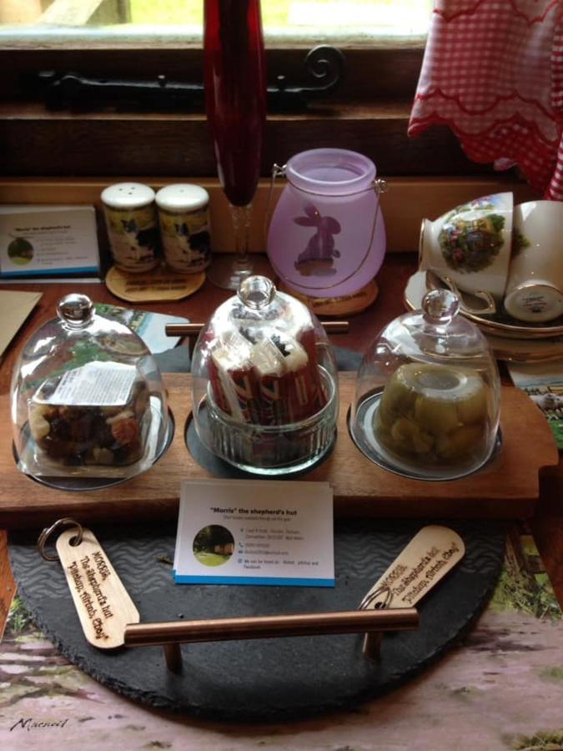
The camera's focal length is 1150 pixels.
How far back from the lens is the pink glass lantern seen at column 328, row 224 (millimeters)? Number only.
852

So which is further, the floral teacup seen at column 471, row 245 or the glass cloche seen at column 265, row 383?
floral teacup

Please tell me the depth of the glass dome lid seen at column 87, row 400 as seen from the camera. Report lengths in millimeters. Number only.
673

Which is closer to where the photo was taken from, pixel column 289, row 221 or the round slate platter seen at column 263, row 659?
round slate platter seen at column 263, row 659

